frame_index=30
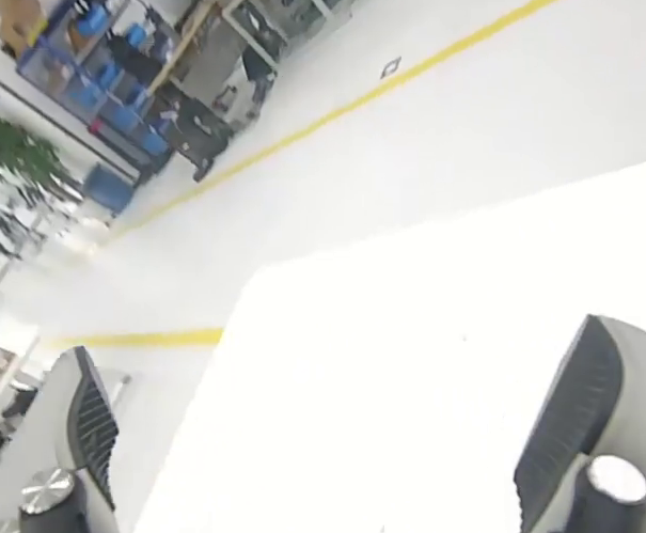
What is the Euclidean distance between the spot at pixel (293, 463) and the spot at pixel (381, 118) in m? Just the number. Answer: 2.26
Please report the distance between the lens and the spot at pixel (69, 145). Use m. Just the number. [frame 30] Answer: 4.84
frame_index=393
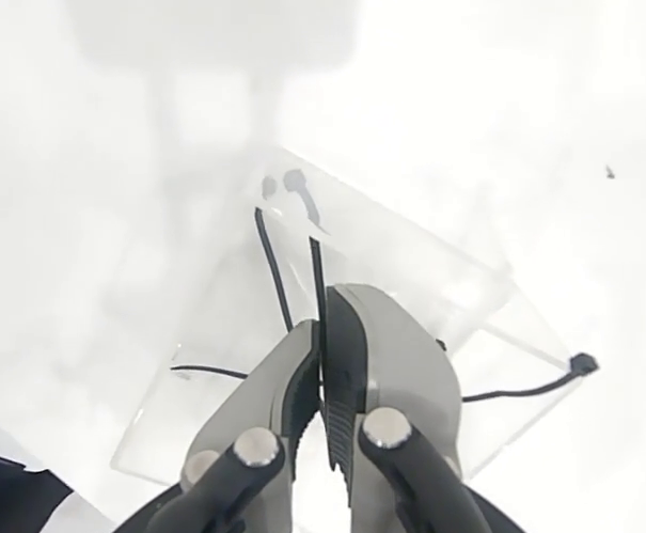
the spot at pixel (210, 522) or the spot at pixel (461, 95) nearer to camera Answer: spot at pixel (210, 522)
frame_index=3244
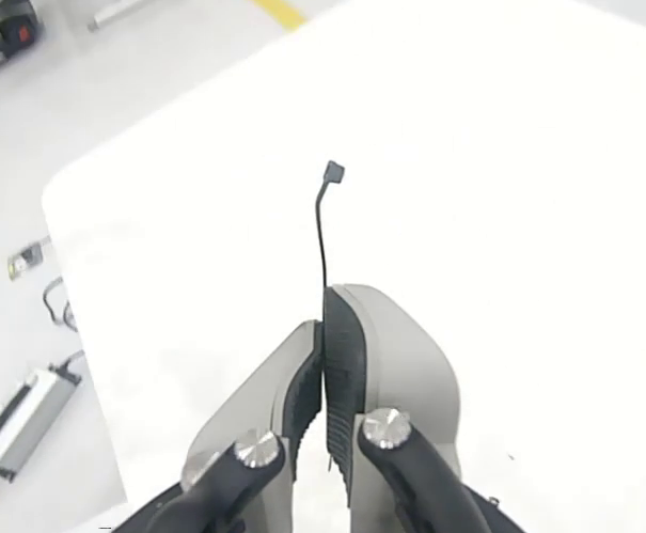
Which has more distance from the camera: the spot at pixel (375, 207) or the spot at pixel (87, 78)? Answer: spot at pixel (87, 78)
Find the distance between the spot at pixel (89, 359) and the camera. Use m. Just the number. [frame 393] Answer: 0.17
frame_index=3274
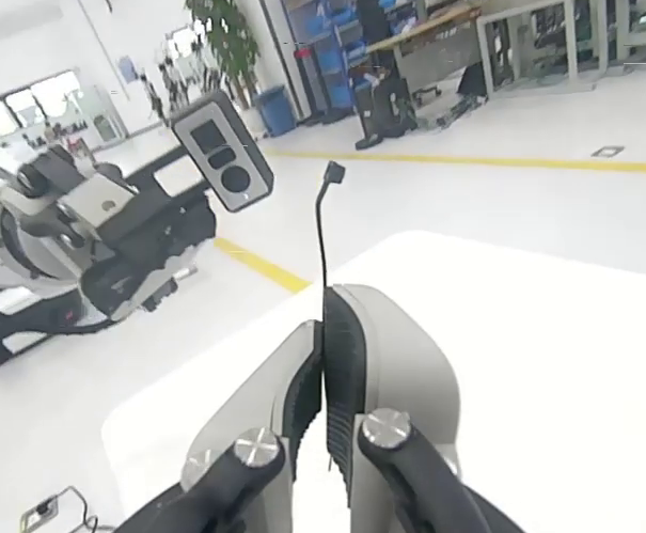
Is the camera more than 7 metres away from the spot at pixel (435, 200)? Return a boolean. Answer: False
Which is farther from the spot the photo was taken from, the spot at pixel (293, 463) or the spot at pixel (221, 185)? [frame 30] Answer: spot at pixel (221, 185)
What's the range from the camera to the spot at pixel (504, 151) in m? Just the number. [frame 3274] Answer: 3.09
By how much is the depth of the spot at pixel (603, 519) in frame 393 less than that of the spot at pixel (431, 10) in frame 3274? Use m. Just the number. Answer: 3.95
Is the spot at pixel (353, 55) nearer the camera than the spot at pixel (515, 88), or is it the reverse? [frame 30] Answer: spot at pixel (515, 88)
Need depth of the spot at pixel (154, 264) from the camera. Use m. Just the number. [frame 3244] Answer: 0.46
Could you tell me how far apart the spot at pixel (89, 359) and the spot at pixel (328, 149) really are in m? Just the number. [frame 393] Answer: 0.11
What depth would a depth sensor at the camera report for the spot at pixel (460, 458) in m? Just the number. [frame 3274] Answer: 0.40
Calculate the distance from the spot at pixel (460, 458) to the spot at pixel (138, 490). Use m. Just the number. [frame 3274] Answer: 0.34
